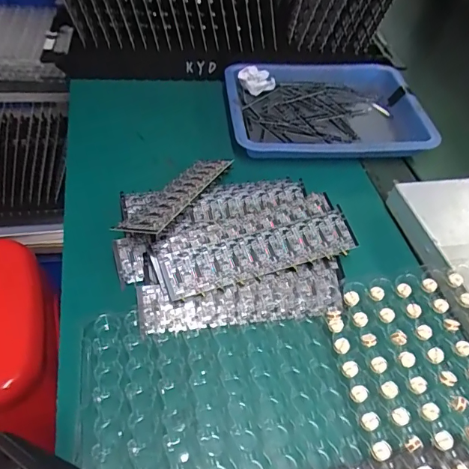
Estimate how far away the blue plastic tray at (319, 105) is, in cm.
50.3
